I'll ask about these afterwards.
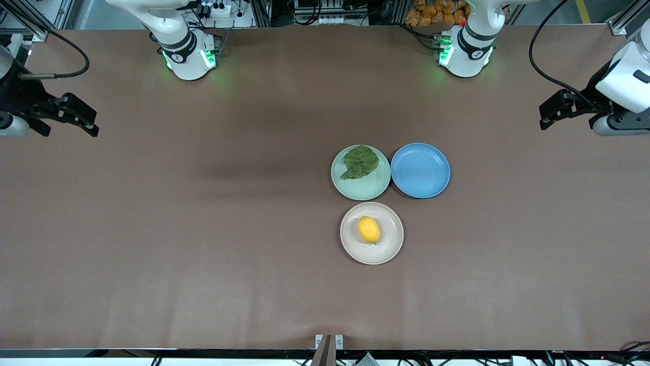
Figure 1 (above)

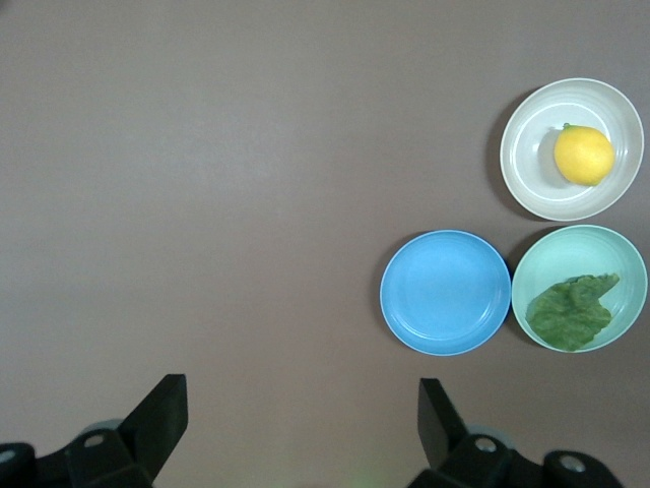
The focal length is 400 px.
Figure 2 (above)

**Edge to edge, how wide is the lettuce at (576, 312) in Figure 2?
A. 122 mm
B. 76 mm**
A

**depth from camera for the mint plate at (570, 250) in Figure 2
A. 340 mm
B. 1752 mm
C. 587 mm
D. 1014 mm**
C

